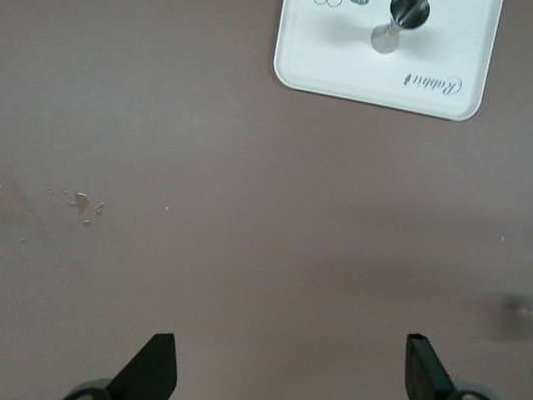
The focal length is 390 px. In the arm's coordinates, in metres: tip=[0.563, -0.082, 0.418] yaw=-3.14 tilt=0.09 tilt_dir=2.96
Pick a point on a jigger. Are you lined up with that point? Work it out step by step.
Jigger: pixel (409, 4)
Where the gripper would land: (284, 224)
Gap right in the picture ≈ 0.147 m
Gap up in the picture ≈ 0.267 m
Picture right, in the arm's axes = (cos(yaw), sin(yaw)) = (cos(-3.14), sin(-3.14)) = (-1.000, -0.002)
Picture up, in the arm's axes = (-sin(yaw), cos(yaw)) = (0.002, -1.000)
Move = gap right × picture right + gap up × picture up = 0.147 × (-1.000, -0.002) + 0.267 × (0.002, -1.000) = (-0.146, -0.267) m
New position = tip + move = (0.563, -0.082) + (-0.146, -0.267) = (0.417, -0.349) m
Length of the move = √((-0.146)² + (-0.267)²) = 0.304 m
Lined up (within 0.02 m)? 0.304 ≥ 0.02, so no
